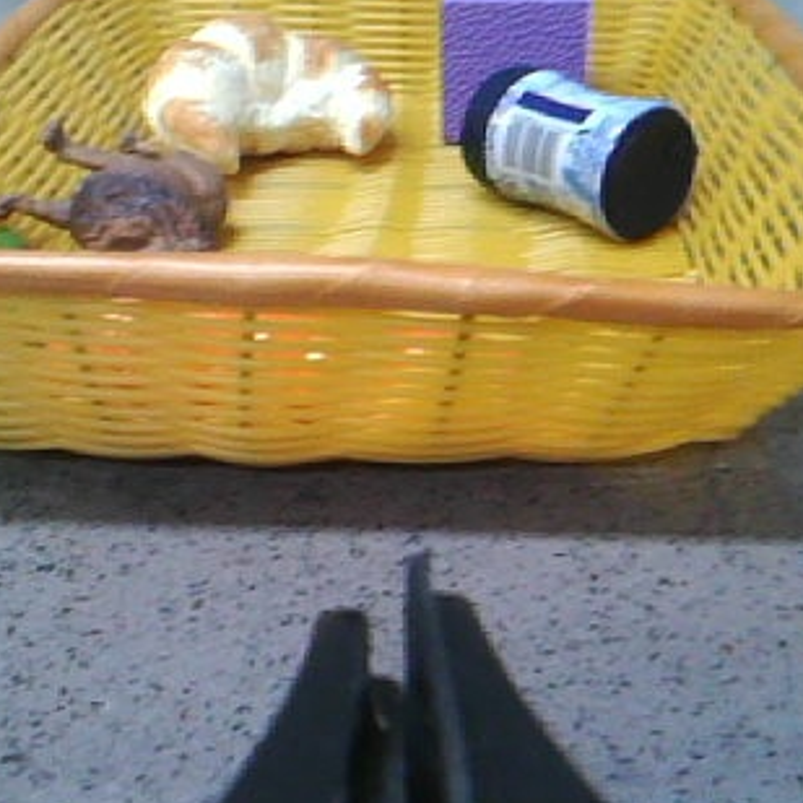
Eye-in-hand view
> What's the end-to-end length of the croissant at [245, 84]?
9.5 cm.
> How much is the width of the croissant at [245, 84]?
Just about 5.5 cm.
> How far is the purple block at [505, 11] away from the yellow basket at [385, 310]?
approx 28.5 cm
